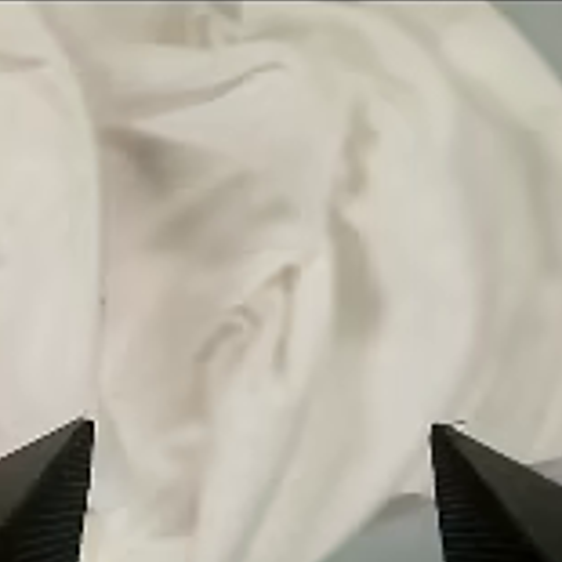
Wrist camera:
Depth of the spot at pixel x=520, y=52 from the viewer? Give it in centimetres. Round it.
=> 28
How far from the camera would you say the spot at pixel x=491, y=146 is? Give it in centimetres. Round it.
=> 29
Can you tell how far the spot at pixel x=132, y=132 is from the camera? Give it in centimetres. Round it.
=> 32
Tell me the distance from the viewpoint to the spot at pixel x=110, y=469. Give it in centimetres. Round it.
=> 33
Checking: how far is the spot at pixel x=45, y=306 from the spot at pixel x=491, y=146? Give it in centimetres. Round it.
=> 17
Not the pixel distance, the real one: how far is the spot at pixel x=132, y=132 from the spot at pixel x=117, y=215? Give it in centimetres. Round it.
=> 3
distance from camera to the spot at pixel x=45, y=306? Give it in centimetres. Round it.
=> 34
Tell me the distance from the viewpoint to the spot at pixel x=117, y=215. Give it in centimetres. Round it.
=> 32
